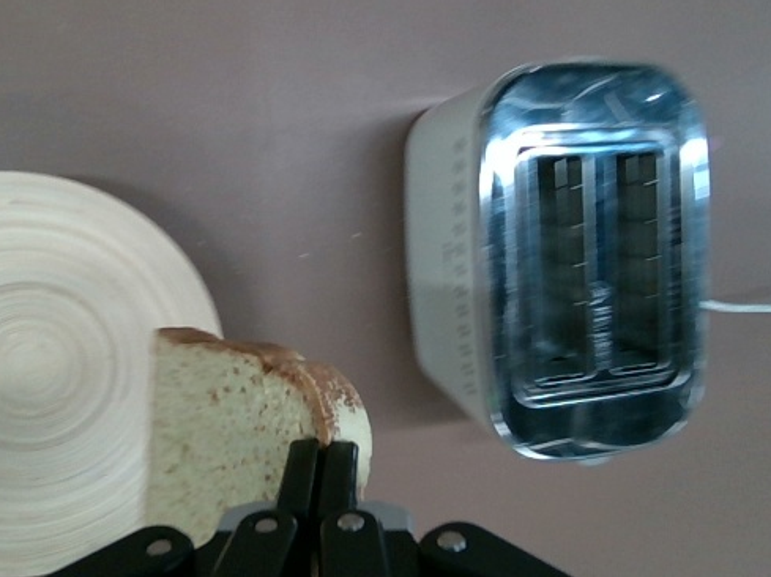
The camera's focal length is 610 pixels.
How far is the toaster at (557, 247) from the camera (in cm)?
37.6
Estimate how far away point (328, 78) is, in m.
0.509
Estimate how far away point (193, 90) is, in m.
0.488
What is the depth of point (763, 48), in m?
0.592
